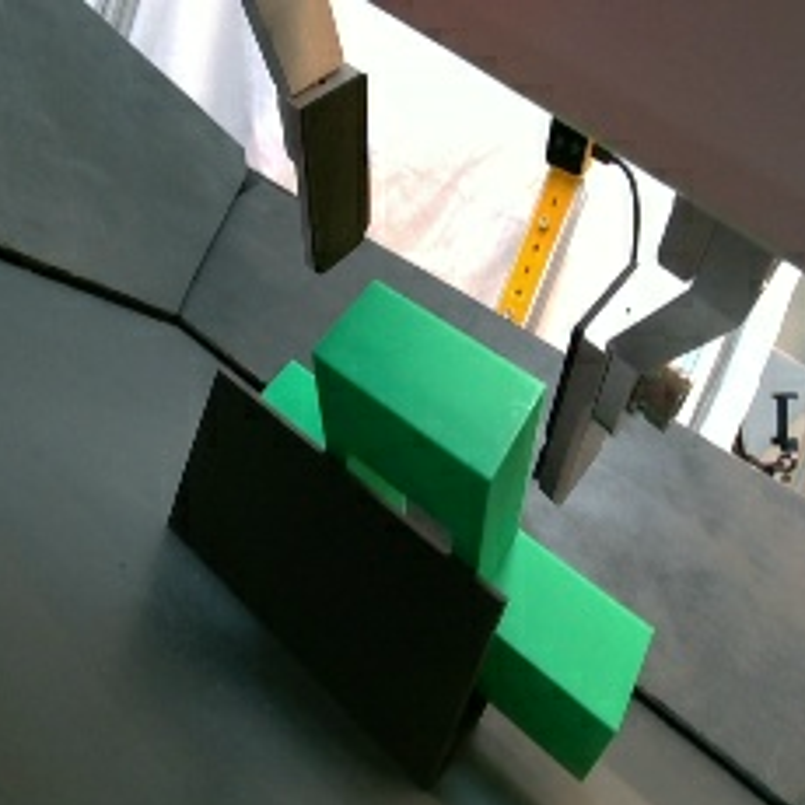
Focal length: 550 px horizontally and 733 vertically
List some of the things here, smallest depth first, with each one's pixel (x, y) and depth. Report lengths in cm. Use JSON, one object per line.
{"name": "green block", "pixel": [453, 425], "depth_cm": 14.5}
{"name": "black rectangular panel", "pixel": [390, 624], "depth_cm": 16.7}
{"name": "green block", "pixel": [565, 659], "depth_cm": 17.2}
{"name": "green block", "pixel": [292, 393], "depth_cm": 22.6}
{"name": "yellow metal bar", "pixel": [558, 194], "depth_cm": 56.5}

